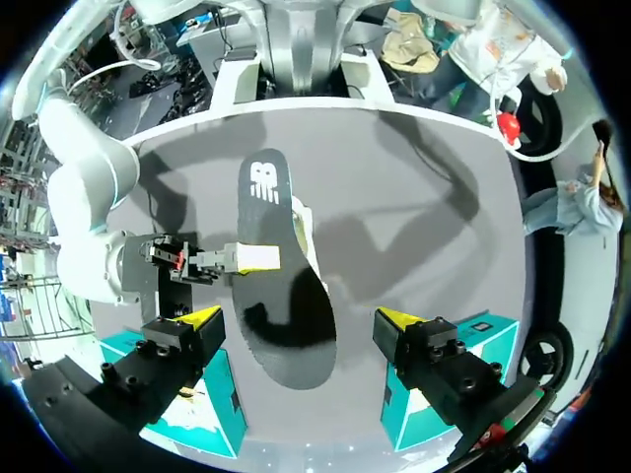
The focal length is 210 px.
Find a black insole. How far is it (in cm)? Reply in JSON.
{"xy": [283, 309], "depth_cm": 18.0}
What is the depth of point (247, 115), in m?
0.486
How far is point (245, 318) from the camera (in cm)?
17.7
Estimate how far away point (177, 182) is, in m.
0.463
